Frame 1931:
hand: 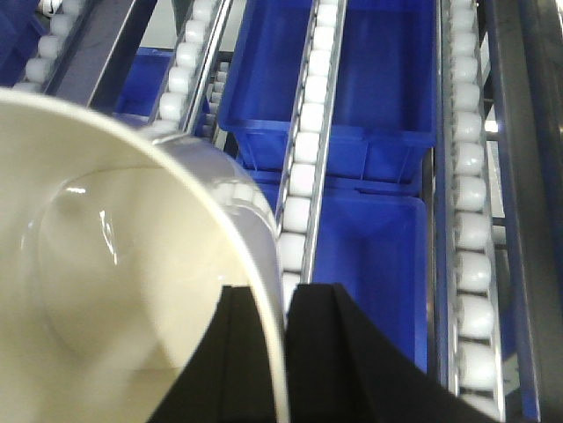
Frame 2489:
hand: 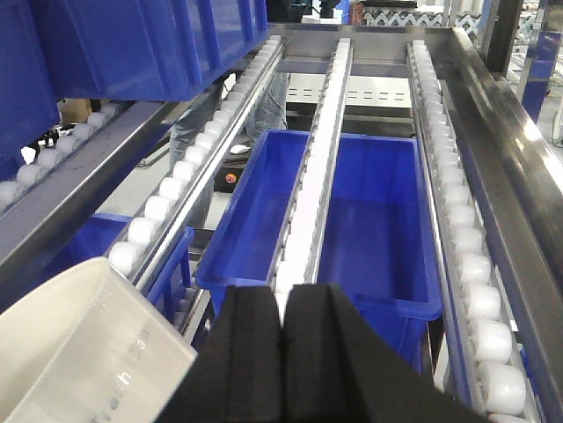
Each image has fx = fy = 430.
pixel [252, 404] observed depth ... 3 inches
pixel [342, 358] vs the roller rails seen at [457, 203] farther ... The roller rails seen at [457, 203]
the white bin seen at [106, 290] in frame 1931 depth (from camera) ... 7 inches
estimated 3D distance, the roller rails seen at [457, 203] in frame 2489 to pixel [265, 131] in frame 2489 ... 25 inches
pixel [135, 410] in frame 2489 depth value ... 8 inches
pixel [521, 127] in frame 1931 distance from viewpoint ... 17 inches
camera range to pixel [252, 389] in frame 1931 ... 3 inches
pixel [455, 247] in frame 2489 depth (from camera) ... 15 inches
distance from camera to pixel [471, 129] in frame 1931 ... 16 inches
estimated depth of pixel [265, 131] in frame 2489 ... 40 inches
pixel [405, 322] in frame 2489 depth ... 24 inches
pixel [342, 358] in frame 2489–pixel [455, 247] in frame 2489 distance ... 13 inches
